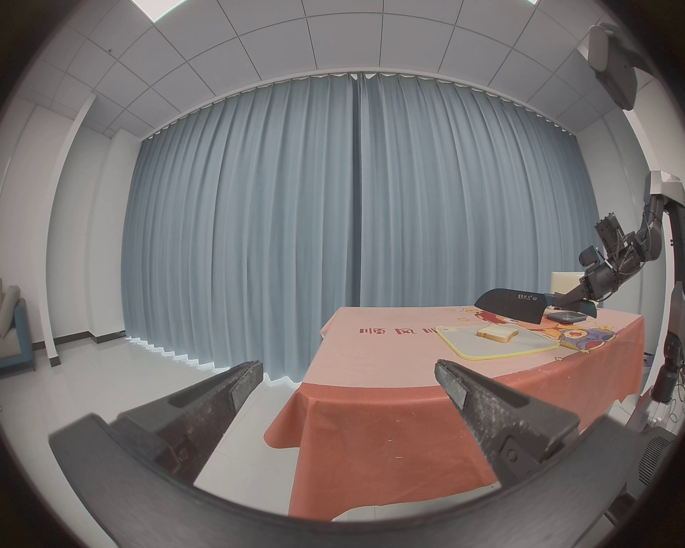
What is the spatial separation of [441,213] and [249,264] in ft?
4.929

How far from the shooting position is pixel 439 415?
0.177 meters

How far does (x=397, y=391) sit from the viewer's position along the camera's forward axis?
0.676 ft

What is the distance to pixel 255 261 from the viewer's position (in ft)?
4.466

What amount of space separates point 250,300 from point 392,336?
1.267 meters

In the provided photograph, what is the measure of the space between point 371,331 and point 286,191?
1.275 metres

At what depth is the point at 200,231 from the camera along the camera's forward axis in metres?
1.382

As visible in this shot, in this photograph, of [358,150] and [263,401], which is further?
[358,150]

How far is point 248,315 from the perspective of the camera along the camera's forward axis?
1352 mm

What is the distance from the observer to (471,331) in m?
0.402

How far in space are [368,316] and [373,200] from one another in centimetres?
94.0

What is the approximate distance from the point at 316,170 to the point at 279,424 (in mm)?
1472

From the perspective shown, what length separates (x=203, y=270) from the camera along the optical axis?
54.56 inches

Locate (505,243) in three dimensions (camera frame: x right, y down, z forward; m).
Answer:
(1.315, -0.241, 1.185)

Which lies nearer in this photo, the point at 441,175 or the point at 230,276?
the point at 441,175

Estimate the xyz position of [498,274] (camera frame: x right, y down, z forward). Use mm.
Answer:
(1245, 7, 1215)

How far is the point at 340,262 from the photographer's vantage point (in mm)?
1273

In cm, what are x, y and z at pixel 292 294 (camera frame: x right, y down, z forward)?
(-36.1, 15.2, 132.0)

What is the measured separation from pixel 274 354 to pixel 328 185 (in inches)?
54.03

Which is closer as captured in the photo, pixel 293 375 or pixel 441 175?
pixel 441 175

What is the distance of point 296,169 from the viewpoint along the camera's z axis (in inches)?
51.12
